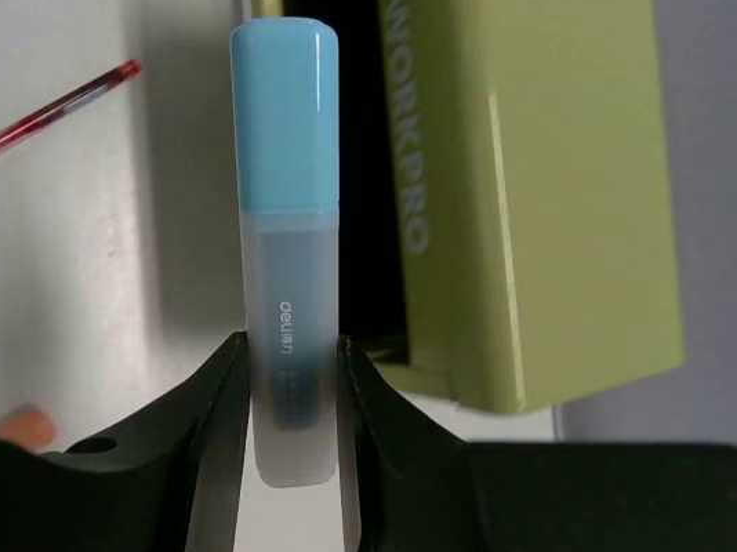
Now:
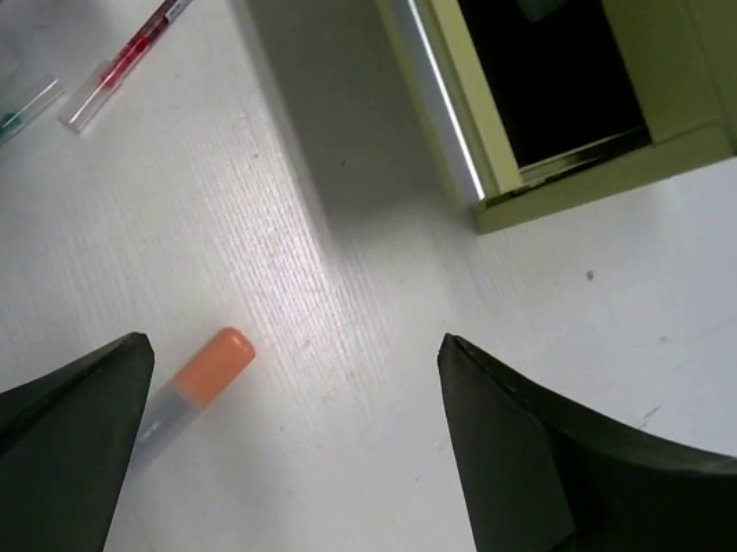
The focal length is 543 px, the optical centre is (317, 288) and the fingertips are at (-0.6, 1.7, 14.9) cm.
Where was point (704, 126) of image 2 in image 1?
[439, 372]
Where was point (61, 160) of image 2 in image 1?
out of view
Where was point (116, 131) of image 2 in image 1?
out of view
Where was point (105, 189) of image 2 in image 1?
out of view
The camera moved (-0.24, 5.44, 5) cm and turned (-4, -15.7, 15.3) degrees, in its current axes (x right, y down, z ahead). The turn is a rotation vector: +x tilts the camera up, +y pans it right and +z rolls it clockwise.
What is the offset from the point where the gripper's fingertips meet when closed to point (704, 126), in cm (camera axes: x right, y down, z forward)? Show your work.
Same point in image 1: (439, 372)
Lens distortion: small
Corrected for the turn = (439, 372) rotated by (4, 15.7, -15.3) degrees = (622, 281)
Shift in y = 281 - 126 = 155 px
Pixels from centre = 281 - 288 = -7 px
Depth = (focal length · move down - pixels from centre · move ahead) / shift = (543 · 5.44 - (-7) · 5) / 155 = (2953.92 - (-35)) / 155 = 2988.92 / 155 = 19.3 cm
Right of the camera ≈ 14.0 cm
Down from the camera ≈ -5.8 cm
From the fingertips = (right, down, depth) - fingertips = (14.0, -5.8, 19.3) - (-0.6, 1.7, 14.9) = (14.6, -7.5, 4.4) cm
Between the fingers? no
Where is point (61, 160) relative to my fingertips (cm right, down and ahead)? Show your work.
Same point in image 1: out of view, so can't triangulate
Estimated depth ≈ 29.9 cm
Right of the camera ≈ -14.3 cm
Down from the camera ≈ -7.1 cm
From the fingertips = (right, down, depth) - fingertips = (-14.3, -7.1, 29.9) - (-0.6, 1.7, 14.9) = (-13.7, -8.8, 15.0) cm
Between the fingers? no
